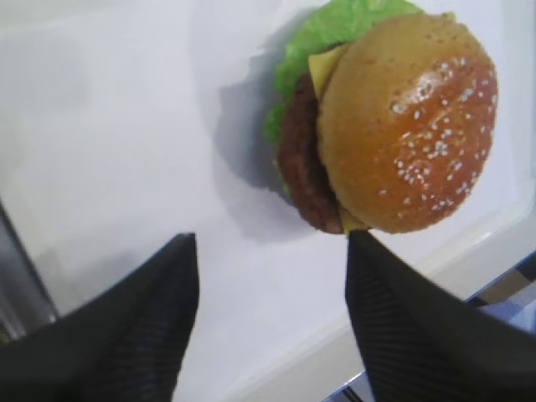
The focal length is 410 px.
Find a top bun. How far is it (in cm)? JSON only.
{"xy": [408, 108], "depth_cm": 14.5}
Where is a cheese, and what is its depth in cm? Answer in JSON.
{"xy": [322, 64], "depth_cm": 15.6}
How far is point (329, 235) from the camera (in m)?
0.243
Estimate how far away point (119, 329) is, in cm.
6.7
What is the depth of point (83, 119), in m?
0.162
